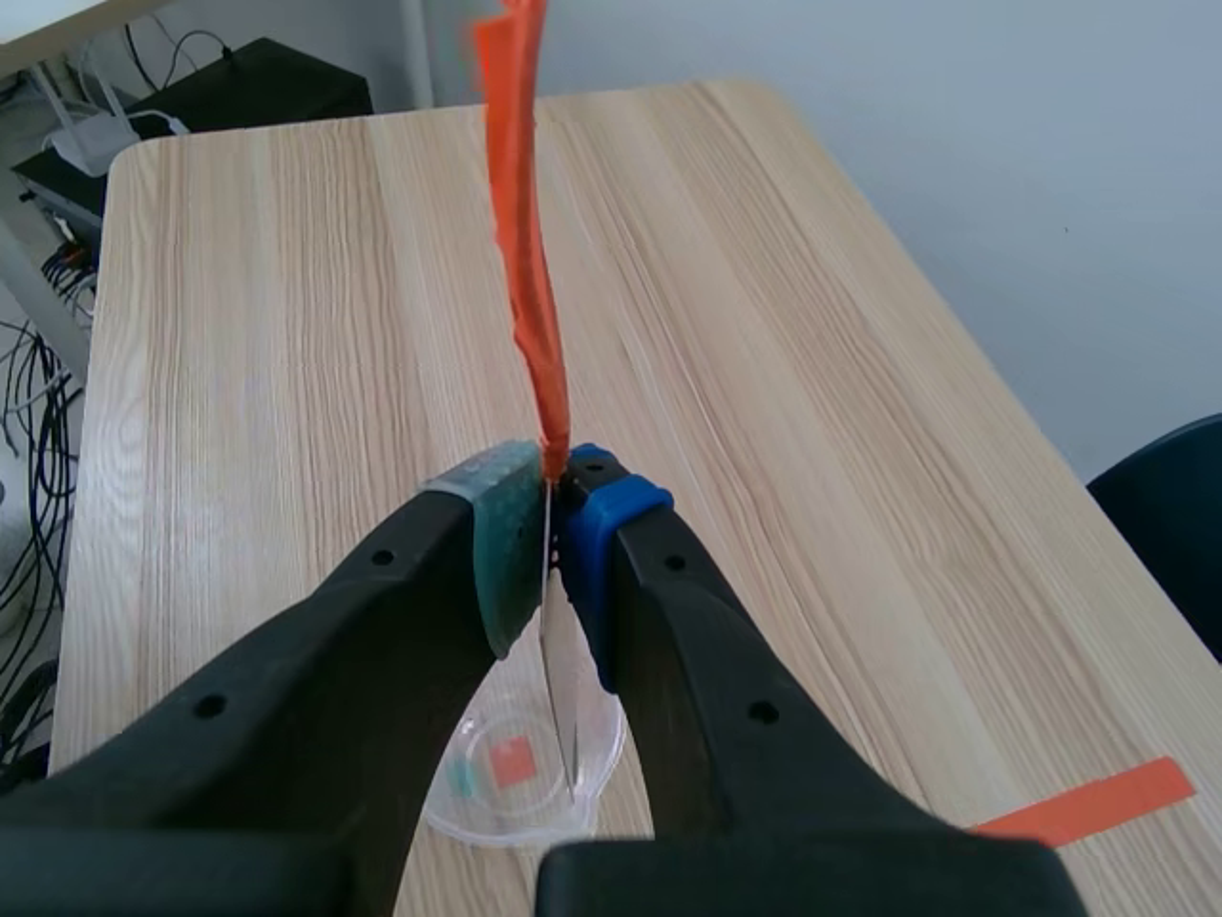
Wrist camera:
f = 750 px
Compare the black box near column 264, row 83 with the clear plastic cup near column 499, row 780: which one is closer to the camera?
clear plastic cup
